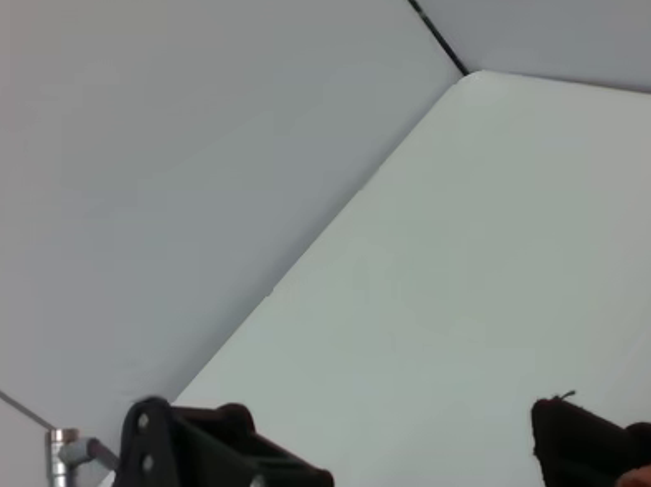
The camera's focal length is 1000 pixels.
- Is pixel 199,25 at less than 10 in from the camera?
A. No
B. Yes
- A
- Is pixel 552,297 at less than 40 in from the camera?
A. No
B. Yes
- B
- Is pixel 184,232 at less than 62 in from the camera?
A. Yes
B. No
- A
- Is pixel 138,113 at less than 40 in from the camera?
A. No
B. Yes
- B
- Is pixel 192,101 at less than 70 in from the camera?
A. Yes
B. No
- A
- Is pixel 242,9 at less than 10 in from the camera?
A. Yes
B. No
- B
